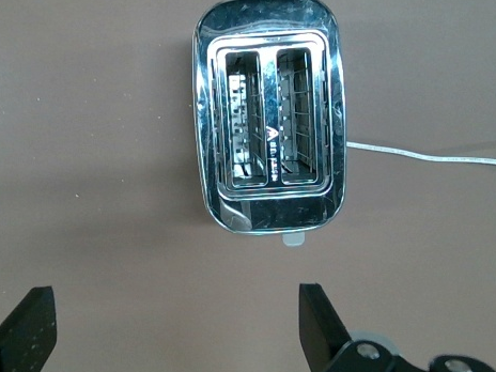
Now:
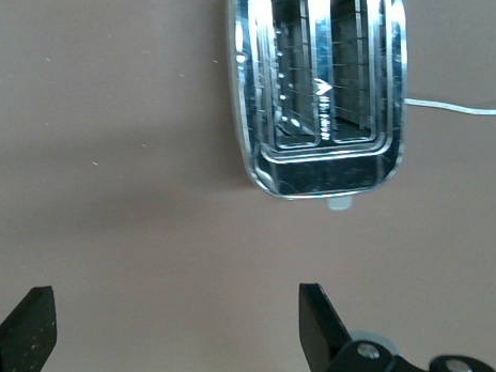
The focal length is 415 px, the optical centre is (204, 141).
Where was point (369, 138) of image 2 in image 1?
[314, 180]
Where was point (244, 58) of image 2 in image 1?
[202, 106]
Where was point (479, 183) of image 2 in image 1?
[435, 225]
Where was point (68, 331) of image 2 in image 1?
hidden
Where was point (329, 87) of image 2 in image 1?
[277, 134]
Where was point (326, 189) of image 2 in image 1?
[276, 226]
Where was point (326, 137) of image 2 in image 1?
[275, 178]
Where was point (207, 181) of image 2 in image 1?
[180, 215]
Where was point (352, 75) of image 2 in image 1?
[306, 123]
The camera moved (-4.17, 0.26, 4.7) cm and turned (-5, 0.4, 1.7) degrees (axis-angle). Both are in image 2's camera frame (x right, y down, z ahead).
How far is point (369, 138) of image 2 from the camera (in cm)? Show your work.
Same point in image 1: (314, 180)
Lens distortion: small
Without the rotation = (314, 180) rotated by (5, -0.4, -1.7) degrees = (311, 140)
Disparity in x = 311 - 369 = -58 px
Pixels from centre = 311 - 204 = 107 px
Depth = (focal length × move right - pixels from centre × move ahead) / disparity = (415 × (-4.17) - 107 × 4.7) / (-58) = (-1730.55 - 502.9) / (-58) = -2233.45 / (-58) = 38.5 cm
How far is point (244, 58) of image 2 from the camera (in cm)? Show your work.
Same point in image 1: (202, 106)
Lens distortion: small
Without the rotation = (202, 106) rotated by (5, -0.4, -1.7) degrees = (197, 69)
Disparity in x = 197 - 244 = -47 px
Pixels from centre = 197 - 204 = -7 px
Depth = (focal length × move right - pixels from centre × move ahead) / disparity = (415 × (-4.17) - (-7) × 4.7) / (-47) = (-1730.55 - (-32.9)) / (-47) = -1697.65 / (-47) = 36.1 cm
